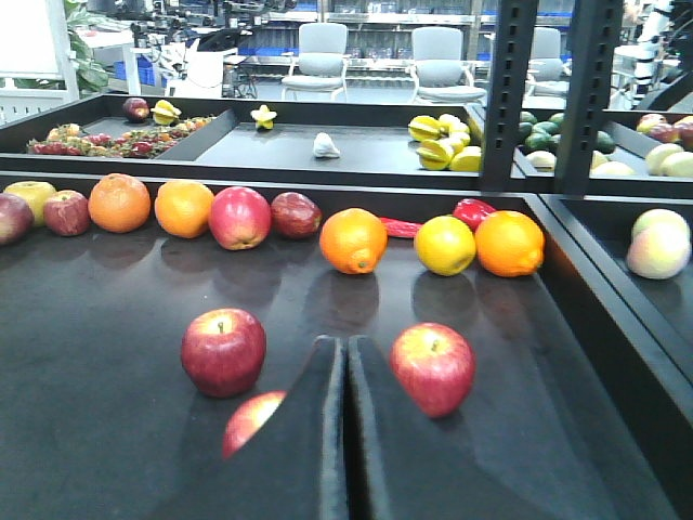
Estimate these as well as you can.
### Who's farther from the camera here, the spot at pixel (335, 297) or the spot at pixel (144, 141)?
The spot at pixel (144, 141).

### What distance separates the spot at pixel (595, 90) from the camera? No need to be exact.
83 cm.

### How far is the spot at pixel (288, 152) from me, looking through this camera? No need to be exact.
138 cm.

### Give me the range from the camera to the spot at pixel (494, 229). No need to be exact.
74 cm.

